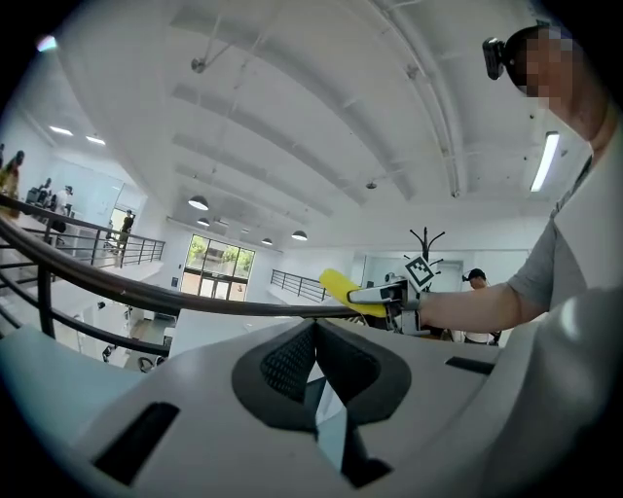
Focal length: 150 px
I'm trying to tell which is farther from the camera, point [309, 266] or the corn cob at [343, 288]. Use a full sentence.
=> Of point [309, 266] and the corn cob at [343, 288], the one with the larger depth is point [309, 266].
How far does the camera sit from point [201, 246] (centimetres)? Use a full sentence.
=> From the lens, point [201, 246] is about 615.8 centimetres away.
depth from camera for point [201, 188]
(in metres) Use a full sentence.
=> From the lens, point [201, 188] is about 4.499 metres away.
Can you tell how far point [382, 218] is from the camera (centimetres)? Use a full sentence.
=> The distance between the lens and point [382, 218] is 429.8 centimetres.
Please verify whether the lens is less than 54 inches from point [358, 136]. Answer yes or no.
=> No
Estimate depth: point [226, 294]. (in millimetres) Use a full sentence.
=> The depth of point [226, 294] is 6586 millimetres.
